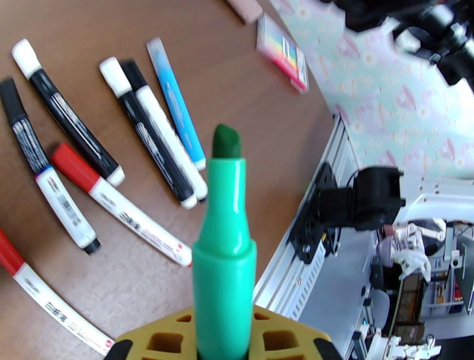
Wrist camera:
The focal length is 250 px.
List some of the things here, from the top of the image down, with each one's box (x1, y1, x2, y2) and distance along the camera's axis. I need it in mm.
blue marker: [147, 38, 206, 171]; 217 mm
red and white marker: [52, 143, 192, 266]; 141 mm
red and white marker: [0, 230, 114, 356]; 111 mm

